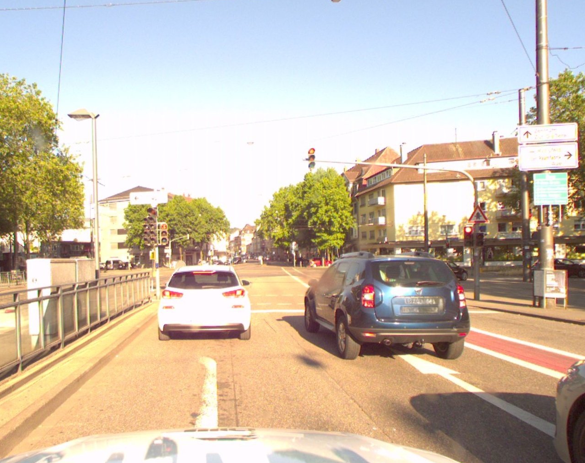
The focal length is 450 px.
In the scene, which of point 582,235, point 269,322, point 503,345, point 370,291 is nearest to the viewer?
point 370,291

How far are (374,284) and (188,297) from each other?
3345mm

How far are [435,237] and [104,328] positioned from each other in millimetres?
58265

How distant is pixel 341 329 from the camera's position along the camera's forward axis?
278 inches

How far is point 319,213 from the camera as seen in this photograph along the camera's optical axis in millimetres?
66437

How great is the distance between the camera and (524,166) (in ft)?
53.5

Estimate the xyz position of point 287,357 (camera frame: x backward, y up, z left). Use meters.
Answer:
(-6.95, -1.95, 0.11)

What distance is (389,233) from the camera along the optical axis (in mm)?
65109

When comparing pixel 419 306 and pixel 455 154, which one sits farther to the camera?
pixel 455 154

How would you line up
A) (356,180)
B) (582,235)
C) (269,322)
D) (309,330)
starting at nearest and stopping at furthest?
(309,330), (269,322), (582,235), (356,180)

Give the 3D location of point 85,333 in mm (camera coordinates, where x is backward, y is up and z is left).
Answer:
(-7516, -1834, 3790)

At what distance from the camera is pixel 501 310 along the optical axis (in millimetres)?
15285

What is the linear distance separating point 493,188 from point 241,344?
60.2 metres

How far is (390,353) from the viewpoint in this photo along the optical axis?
6.52 meters

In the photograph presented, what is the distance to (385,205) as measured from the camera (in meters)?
66.2

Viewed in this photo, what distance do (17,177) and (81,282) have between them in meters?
50.0

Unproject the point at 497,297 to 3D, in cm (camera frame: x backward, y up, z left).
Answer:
(-2030, -278, -829)

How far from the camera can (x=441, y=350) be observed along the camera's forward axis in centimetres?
739

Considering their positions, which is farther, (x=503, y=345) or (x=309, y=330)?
(x=309, y=330)

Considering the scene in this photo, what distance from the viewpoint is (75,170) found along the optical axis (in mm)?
47450

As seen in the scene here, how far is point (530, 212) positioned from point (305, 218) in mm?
30200

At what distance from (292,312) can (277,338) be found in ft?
14.2
